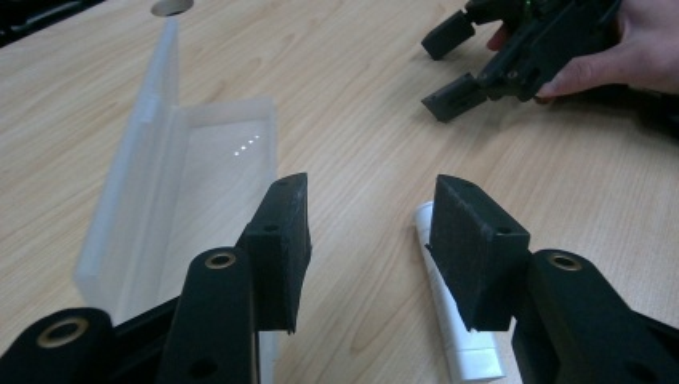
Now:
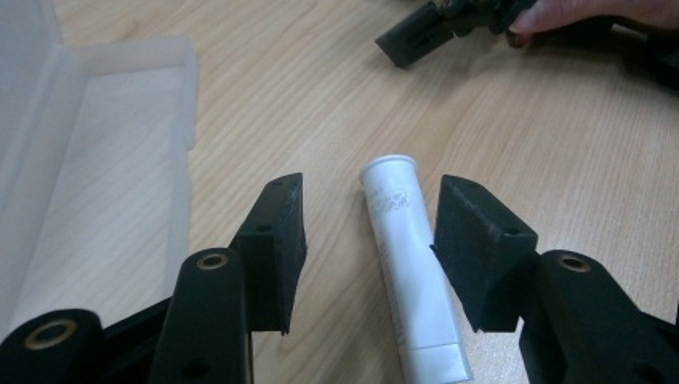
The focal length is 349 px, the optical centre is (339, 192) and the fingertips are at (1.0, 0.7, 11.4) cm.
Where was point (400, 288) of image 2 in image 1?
[448, 304]
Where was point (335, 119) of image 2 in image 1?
[389, 165]
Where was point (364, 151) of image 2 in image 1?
[413, 193]
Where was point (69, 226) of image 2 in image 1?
[186, 248]
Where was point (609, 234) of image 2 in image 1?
[623, 268]
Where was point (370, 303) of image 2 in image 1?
[422, 316]
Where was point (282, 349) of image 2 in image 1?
[354, 349]
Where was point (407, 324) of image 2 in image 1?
[453, 331]
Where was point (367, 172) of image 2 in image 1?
[419, 211]
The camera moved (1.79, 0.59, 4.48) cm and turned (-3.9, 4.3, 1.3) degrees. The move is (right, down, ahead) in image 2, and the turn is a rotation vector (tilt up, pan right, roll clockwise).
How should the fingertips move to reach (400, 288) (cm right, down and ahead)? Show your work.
In image 1: (448, 304)
Lens distortion: small
Without the rotation = (448, 304) rotated by (3.9, -4.3, -1.3) degrees = (420, 274)
Disparity in x = 420 - 400 = 20 px
Pixels from centre = 420 - 339 = 81 px
Depth = (focal length * move right - pixels from centre * move ahead) / disparity = (349 * 1.79 - 81 * 4.48) / 20 = (624.71 - 362.88) / 20 = 261.83 / 20 = 13.1 cm
Right of the camera = (x - centre x) * depth / focal length = (400 - 339) * 13.1 / 349 = 2.3 cm
Down from the camera = (y - centre y) * depth / focal length = (288 - 192) * 13.1 / 349 = 3.6 cm
From the fingertips = (right, down, depth) - fingertips = (2.3, 3.6, 13.1) - (1.0, 0.7, 11.4) = (1.3, 2.9, 1.7) cm
Between the fingers? no
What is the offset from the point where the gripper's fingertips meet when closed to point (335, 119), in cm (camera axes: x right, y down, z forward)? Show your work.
In image 1: (389, 165)
Lens distortion: small
Without the rotation = (389, 165) rotated by (3.9, -4.3, -1.3) degrees = (362, 140)
Disparity in x = 362 - 335 = 27 px
Pixels from centre = 362 - 339 = 23 px
Depth = (focal length * move right - pixels from centre * move ahead) / disparity = (349 * 1.79 - 23 * 4.48) / 27 = (624.71 - 103.04) / 27 = 521.67 / 27 = 19.3 cm
Right of the camera = (x - centre x) * depth / focal length = (335 - 339) * 19.3 / 349 = -0.2 cm
Down from the camera = (y - centre y) * depth / focal length = (119 - 192) * 19.3 / 349 = -4.0 cm
From the fingertips = (right, down, depth) - fingertips = (-0.2, -4.0, 19.3) - (1.0, 0.7, 11.4) = (-1.2, -4.7, 7.9) cm
Between the fingers? no
